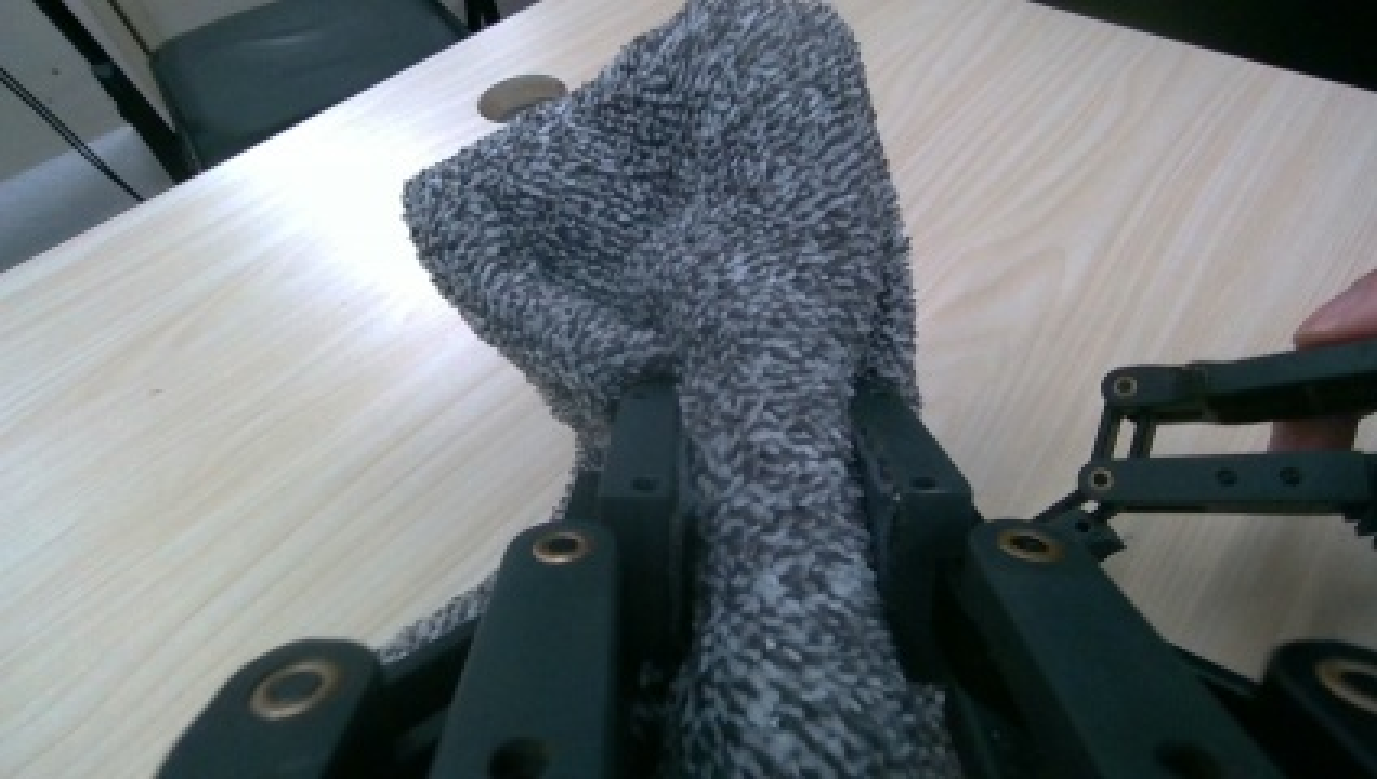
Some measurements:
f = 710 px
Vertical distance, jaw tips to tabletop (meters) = 0.108
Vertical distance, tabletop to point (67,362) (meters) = 0.000
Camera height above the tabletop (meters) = 0.204
